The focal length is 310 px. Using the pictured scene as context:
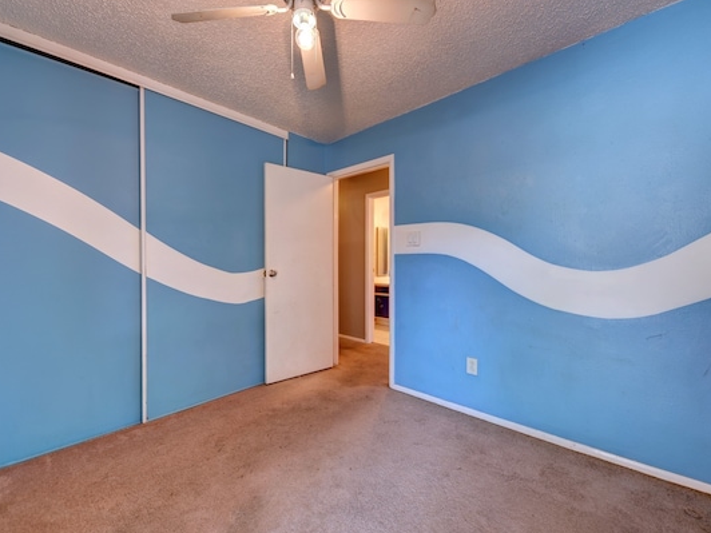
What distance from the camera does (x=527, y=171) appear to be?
85.6 inches

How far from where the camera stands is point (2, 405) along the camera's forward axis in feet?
5.01

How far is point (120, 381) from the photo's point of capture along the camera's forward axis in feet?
6.41

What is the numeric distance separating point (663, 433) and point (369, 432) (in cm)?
155

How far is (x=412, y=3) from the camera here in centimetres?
124

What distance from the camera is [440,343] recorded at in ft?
8.33

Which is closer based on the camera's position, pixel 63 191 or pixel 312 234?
pixel 63 191

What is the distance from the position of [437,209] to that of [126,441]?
271cm

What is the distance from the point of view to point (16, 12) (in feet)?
4.85

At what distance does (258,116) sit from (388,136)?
116 cm

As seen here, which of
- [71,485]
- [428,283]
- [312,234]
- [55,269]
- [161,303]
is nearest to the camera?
[71,485]

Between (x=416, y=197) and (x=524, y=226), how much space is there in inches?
33.8

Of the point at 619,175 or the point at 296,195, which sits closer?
the point at 619,175

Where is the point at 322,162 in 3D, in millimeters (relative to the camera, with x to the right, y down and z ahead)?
(-376, -1129, 3378)

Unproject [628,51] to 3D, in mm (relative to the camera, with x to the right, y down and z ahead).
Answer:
(1471, -1170, 1851)

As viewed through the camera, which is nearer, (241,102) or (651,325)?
(651,325)

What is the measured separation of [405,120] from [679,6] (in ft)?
5.15

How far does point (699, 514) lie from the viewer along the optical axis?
1508 mm

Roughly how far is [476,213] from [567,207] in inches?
21.1

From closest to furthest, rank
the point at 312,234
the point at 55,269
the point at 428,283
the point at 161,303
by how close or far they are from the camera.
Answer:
the point at 55,269 < the point at 161,303 < the point at 428,283 < the point at 312,234

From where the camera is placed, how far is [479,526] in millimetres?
1359

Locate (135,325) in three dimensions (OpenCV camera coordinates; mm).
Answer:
(-1526, 406, 2023)

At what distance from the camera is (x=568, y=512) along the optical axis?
1476 millimetres
